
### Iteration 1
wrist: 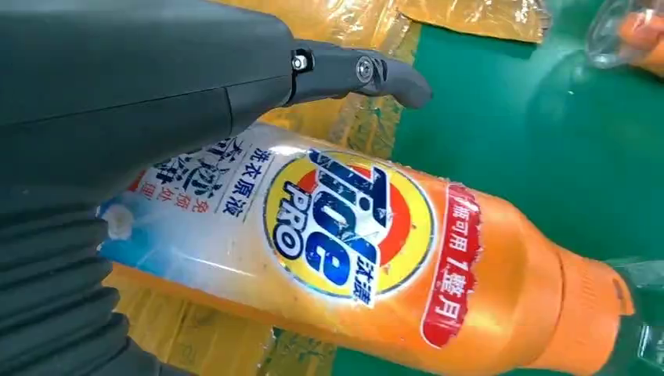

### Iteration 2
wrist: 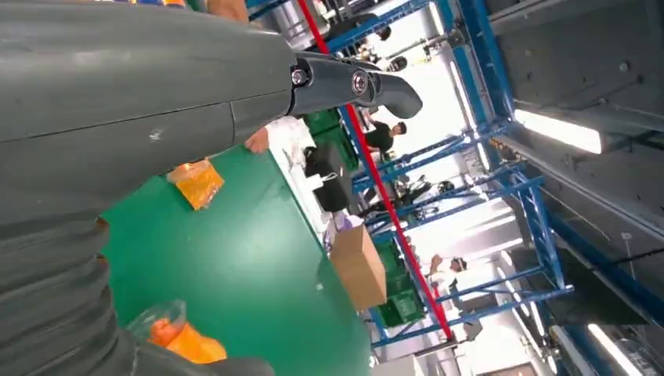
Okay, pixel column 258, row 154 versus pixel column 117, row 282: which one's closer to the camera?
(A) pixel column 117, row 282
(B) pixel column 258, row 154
A

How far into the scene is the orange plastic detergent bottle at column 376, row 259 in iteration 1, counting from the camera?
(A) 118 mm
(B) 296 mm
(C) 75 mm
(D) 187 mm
A

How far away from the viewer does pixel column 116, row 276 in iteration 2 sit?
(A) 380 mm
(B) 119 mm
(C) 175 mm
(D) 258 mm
A

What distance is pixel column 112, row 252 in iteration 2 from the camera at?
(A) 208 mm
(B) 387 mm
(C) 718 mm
B

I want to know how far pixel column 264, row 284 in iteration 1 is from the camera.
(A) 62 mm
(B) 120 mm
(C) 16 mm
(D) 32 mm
B

